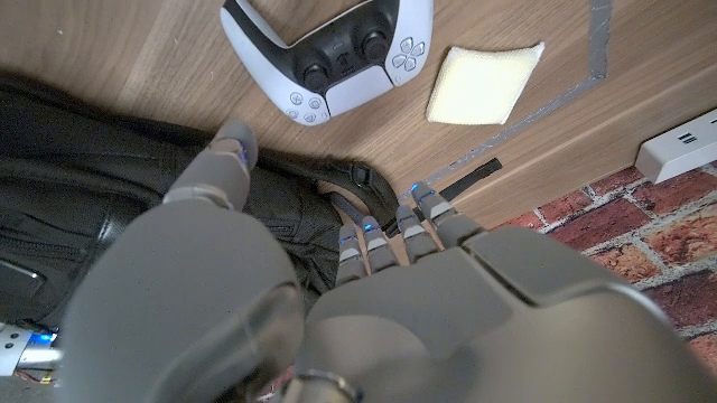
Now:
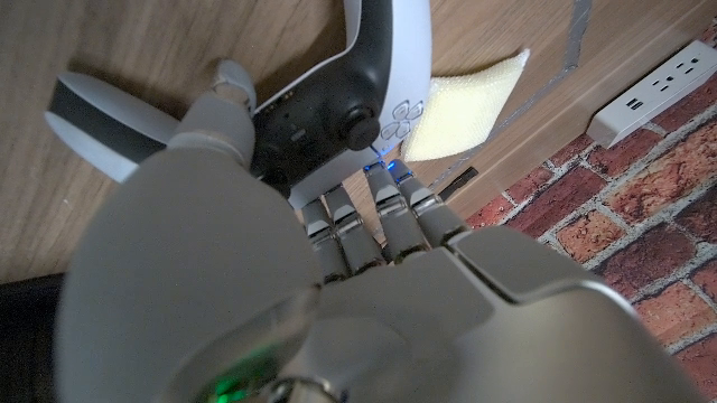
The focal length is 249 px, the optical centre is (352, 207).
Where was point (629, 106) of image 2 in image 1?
[681, 140]
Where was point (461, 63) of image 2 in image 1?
[482, 43]
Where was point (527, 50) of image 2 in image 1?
[542, 44]
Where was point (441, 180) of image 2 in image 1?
[464, 163]
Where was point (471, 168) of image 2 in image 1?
[494, 159]
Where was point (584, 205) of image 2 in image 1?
[619, 237]
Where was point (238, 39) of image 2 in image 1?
out of view
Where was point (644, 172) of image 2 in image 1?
[695, 215]
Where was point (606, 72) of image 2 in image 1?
[648, 94]
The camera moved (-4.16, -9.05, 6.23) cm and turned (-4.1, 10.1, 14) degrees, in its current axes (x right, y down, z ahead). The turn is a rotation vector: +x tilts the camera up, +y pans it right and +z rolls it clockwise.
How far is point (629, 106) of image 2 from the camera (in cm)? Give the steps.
Match in image 1: (681, 140)
Lens distortion: small, but non-square pixels can throw off triangulation
Depth by eye ≈ 39.1 cm
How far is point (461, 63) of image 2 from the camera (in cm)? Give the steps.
Match in image 1: (482, 43)
Lens distortion: small, but non-square pixels can throw off triangulation
Depth by eye ≈ 19.5 cm
